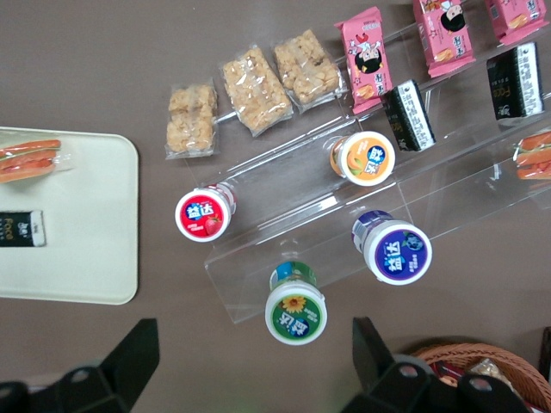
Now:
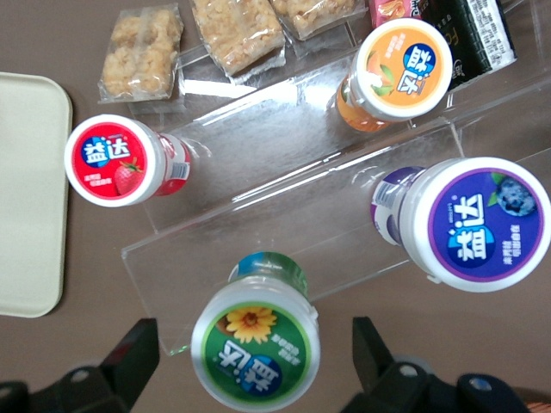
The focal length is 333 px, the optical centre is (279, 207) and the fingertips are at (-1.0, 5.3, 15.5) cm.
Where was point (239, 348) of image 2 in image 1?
[289, 315]
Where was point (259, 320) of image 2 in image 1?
[298, 302]
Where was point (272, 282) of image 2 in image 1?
[301, 283]
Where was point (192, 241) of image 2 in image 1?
[247, 255]
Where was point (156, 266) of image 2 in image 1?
[225, 271]
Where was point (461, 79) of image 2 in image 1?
[406, 149]
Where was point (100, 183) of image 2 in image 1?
[196, 229]
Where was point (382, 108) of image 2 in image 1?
[356, 182]
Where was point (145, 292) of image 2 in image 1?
[220, 288]
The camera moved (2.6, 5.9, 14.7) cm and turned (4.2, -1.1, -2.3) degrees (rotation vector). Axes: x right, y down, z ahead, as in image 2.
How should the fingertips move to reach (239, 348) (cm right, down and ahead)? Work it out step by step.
Same point in image 1: (289, 315)
Lens distortion: small
Without the rotation = (289, 315) rotated by (-4.2, 1.1, 2.3) degrees = (291, 343)
Parallax in x = 291 - 239 = 52 px
Pixels from centre = 291 - 279 = 12 px
Depth = (focal length * move right - pixels from centre * move ahead) / parallax = (333 * 2.6 - 12 * 14.7) / 52 = (865.8 - 176.4) / 52 = 689.4 / 52 = 13.3 cm
Right of the camera = (x - centre x) * depth / focal length = (239 - 279) * 13.3 / 333 = -1.6 cm
Down from the camera = (y - centre y) * depth / focal length = (348 - 207) * 13.3 / 333 = 5.6 cm
From the fingertips = (right, down, depth) - fingertips = (-1.6, 5.6, 13.3) - (-1.0, 5.3, 15.5) = (-0.6, 0.3, -2.2) cm
If I closed now, would that point be between the fingertips? yes
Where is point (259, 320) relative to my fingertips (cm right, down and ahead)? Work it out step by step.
Same point in image 1: (298, 302)
Lens distortion: small
Without the rotation = (298, 302) rotated by (-4.2, 1.1, 2.3) degrees = (301, 330)
Parallax in x = 301 - 259 = 42 px
Pixels from centre = 301 - 279 = 22 px
Depth = (focal length * move right - pixels from centre * move ahead) / parallax = (333 * 2.6 - 22 * 14.7) / 42 = (865.8 - 323.4) / 42 = 542.4 / 42 = 12.9 cm
Right of the camera = (x - centre x) * depth / focal length = (259 - 279) * 12.9 / 333 = -0.8 cm
Down from the camera = (y - centre y) * depth / focal length = (320 - 207) * 12.9 / 333 = 4.4 cm
From the fingertips = (right, down, depth) - fingertips = (-0.8, 4.4, 12.9) - (-1.0, 5.3, 15.5) = (0.2, -0.9, -2.6) cm
If I closed now, would that point be between the fingertips? maybe
